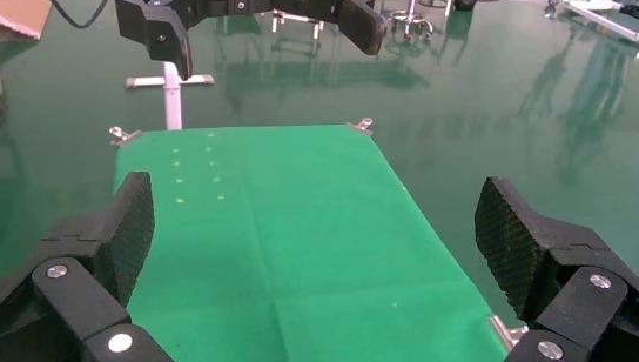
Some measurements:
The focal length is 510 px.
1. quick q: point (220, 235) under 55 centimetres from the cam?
No.
